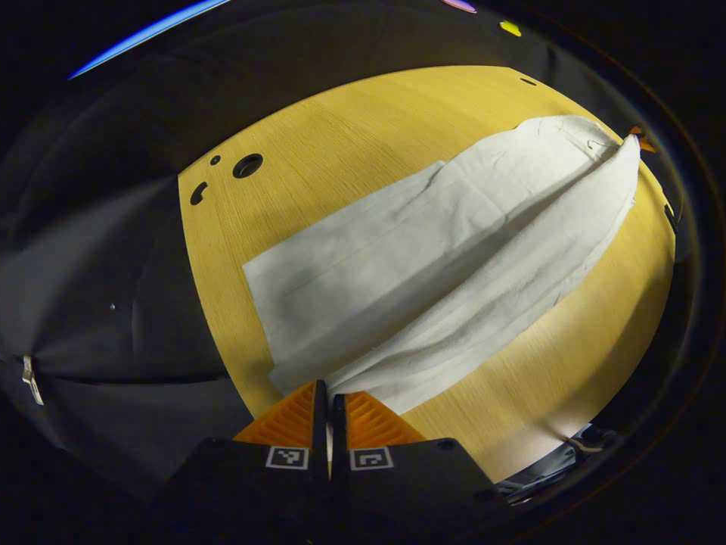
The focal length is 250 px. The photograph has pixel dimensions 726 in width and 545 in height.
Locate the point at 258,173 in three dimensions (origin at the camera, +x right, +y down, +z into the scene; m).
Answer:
(-0.150, -0.168, 0.307)

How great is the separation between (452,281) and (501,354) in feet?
0.31

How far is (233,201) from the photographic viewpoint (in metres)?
0.30

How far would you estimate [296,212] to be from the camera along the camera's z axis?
0.27 meters

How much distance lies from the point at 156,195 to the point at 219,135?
195 millimetres

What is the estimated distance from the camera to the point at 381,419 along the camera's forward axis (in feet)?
0.30

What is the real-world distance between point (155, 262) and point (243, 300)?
13.71 inches

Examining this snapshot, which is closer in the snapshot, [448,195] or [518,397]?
[518,397]

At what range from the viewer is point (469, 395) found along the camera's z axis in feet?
0.60

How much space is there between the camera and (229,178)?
31.9 centimetres

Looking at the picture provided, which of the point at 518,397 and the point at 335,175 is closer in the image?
the point at 518,397

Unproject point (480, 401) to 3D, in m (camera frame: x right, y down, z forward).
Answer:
(0.117, 0.136, 0.180)

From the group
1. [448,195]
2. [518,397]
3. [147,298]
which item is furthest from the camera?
[147,298]

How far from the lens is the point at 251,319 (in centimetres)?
24.0

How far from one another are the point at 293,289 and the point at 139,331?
0.44 metres

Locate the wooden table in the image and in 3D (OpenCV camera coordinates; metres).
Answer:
[318, 128], at (-0.063, -0.261, 0.316)

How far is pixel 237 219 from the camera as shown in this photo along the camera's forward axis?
0.29 meters

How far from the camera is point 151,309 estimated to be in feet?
1.20
